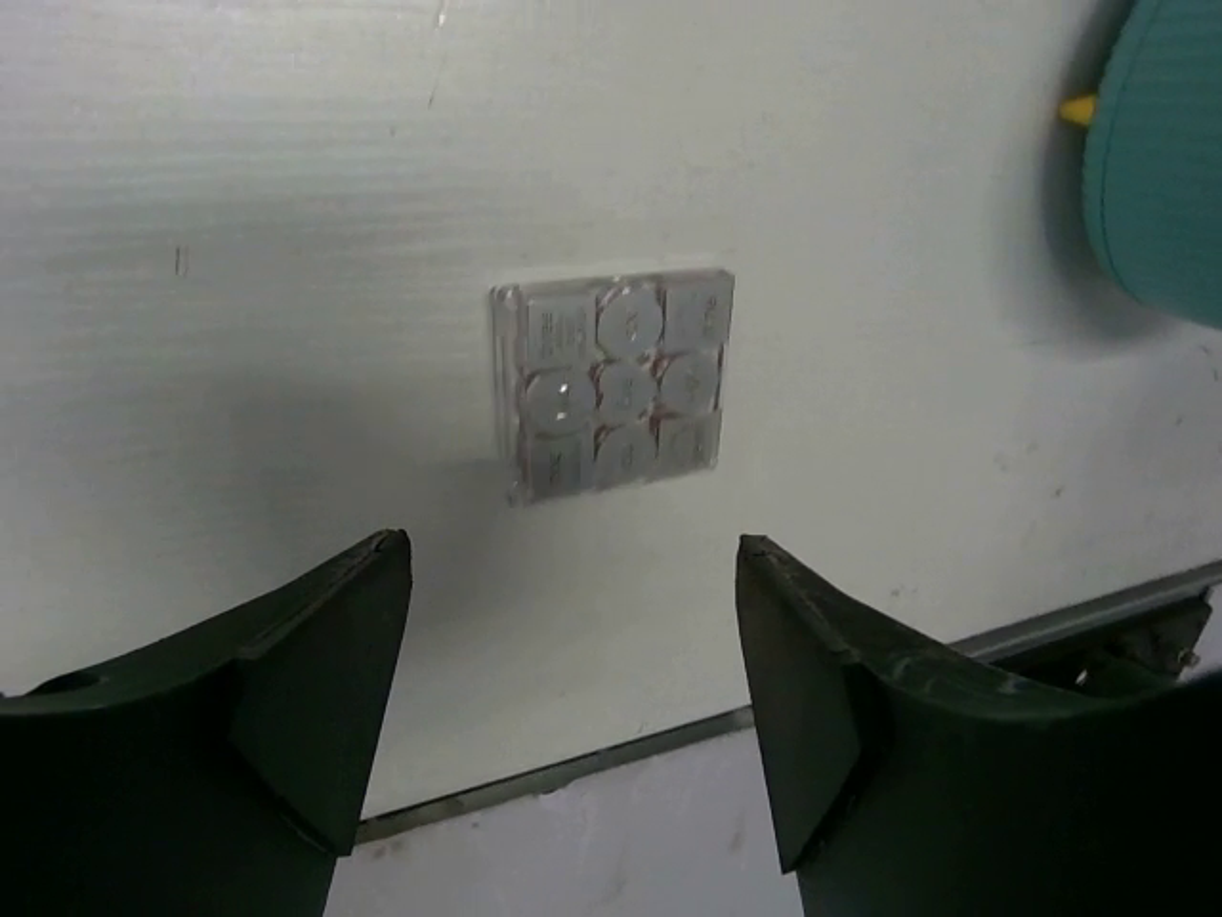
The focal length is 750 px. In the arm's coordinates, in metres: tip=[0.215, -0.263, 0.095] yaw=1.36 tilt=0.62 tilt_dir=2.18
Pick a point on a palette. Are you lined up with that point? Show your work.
Palette: pixel (611, 383)
Where the gripper would land, going straight down: (458, 414)
Gap right in the picture ≈ 0.044 m
Gap up in the picture ≈ 0.006 m
Picture right, in the arm's axes = (cos(yaw), sin(yaw)) = (cos(1.36), sin(1.36)) = (0.209, 0.978)
Picture up, in the arm's axes = (-sin(yaw), cos(yaw)) = (-0.978, 0.209)
Move = gap right × picture right + gap up × picture up = 0.044 × (0.209, 0.978) + 0.006 × (-0.978, 0.209) = (0.003, 0.044) m
Goal = tip + move = (0.215, -0.263) + (0.003, 0.044) = (0.218, -0.219) m
Distance to move = √(0.003² + 0.044²) = 0.044 m
Lined up (within 0.02 m)? 0.044 ≥ 0.02, so no
